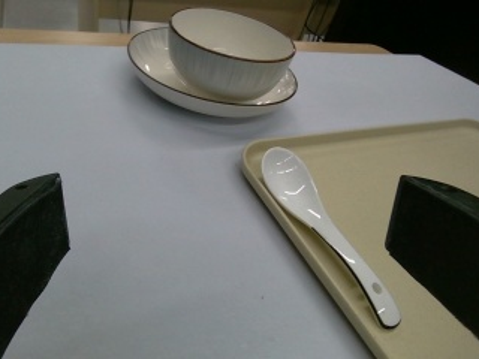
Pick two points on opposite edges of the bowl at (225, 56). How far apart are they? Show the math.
Actual size: about 10.4 cm
Edge pixels: (169, 35), (284, 74)
Size in the image = sqrt((284 - 169)^2 + (74 - 35)^2) = 121 px
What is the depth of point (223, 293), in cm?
18.3
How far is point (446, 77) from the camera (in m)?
0.57
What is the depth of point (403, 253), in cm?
8.8
